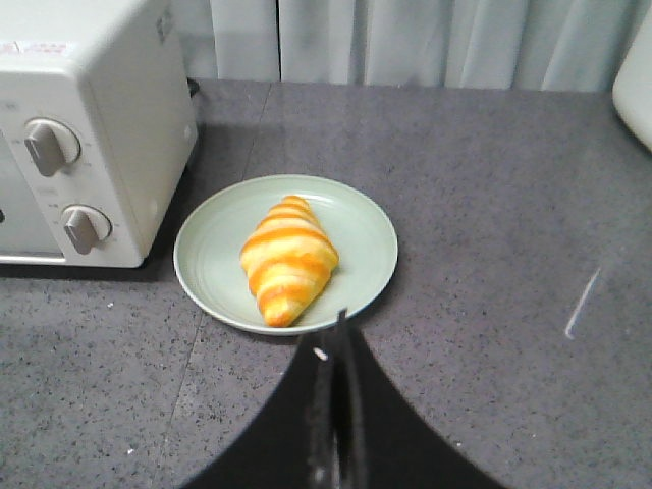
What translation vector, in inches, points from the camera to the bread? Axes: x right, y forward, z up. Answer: [-1.1, 15.9, -0.8]
